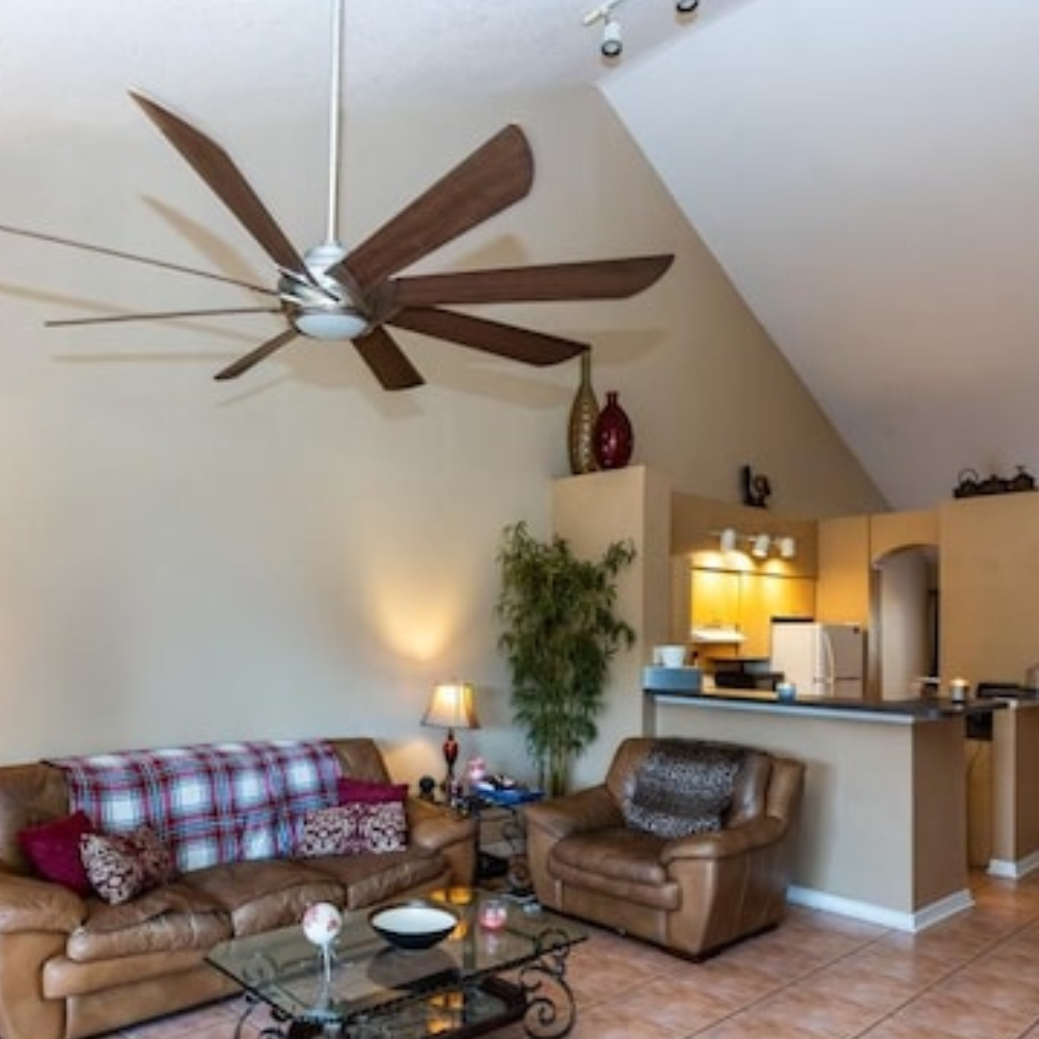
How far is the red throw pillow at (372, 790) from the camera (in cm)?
443.0
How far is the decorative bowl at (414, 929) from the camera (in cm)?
310.2
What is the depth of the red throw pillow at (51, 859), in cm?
343.6
